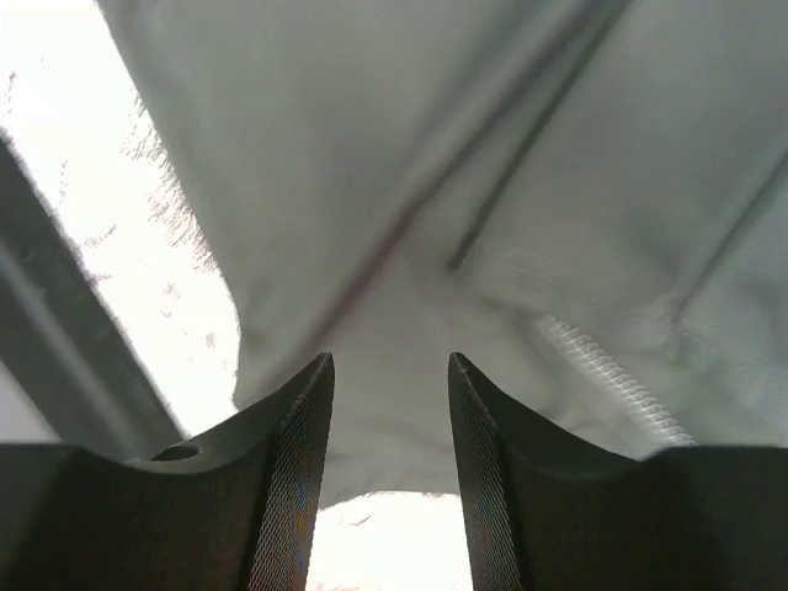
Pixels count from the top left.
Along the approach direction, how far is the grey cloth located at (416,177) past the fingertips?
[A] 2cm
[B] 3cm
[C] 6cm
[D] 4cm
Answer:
C
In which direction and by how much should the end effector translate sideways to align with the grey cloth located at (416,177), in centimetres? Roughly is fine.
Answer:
right 1cm
